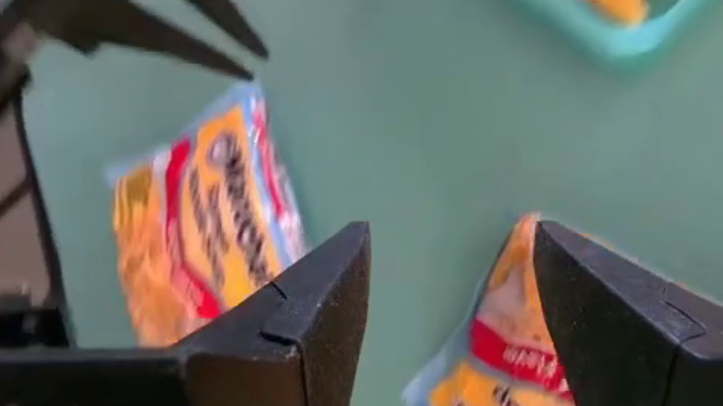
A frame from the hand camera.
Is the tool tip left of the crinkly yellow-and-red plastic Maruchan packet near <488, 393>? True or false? true
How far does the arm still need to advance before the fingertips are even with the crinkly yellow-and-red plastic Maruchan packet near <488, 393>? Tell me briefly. That'd be 6.7 cm.
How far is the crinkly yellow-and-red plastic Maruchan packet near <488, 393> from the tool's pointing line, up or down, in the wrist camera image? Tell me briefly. Jog 10.8 cm down.
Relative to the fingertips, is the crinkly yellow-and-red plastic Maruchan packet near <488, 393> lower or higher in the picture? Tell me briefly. In the picture, the crinkly yellow-and-red plastic Maruchan packet near <488, 393> appears lower than the fingertips.
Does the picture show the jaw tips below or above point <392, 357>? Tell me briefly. In the picture, the jaw tips are above point <392, 357>.
